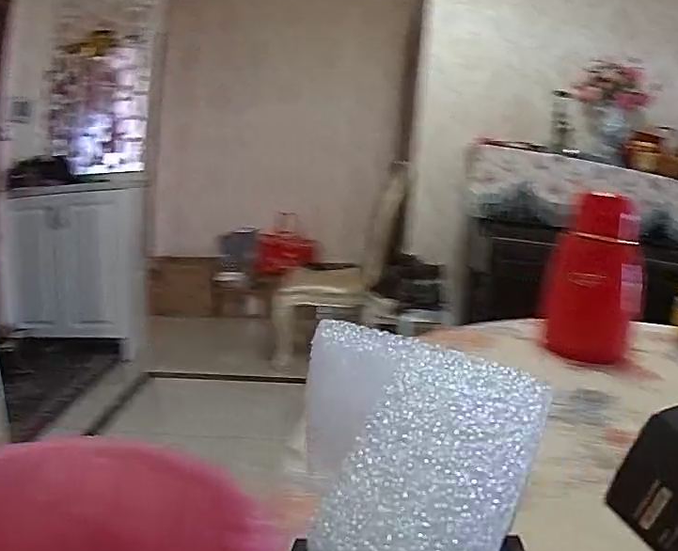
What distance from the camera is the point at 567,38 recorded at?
2.71m

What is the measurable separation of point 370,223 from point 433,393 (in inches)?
158.71

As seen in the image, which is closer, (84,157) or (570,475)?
(570,475)

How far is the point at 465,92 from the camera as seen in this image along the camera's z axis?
278.7 centimetres

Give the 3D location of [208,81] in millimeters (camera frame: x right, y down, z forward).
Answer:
(-980, -1477, 4104)

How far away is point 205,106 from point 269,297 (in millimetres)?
1518

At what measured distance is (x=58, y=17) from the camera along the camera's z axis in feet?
10.15

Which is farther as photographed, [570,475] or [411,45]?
[411,45]

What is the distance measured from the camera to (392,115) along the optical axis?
13.227 ft

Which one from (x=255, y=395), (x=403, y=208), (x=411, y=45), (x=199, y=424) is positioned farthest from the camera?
(x=411, y=45)

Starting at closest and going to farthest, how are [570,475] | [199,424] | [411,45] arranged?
[570,475]
[199,424]
[411,45]

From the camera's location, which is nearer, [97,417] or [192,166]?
[97,417]

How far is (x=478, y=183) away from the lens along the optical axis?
2507mm

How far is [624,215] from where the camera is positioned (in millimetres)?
735

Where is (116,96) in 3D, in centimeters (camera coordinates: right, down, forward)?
(-131.6, -111.4, 316.9)

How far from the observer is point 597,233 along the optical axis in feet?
2.41

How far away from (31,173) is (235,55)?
1733 millimetres

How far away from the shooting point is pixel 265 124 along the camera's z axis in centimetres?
411.9

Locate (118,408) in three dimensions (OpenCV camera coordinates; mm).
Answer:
(-1008, 551, 2441)

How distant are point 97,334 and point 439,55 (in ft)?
7.64

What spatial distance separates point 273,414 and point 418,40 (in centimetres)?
283.1

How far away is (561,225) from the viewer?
2.51 metres
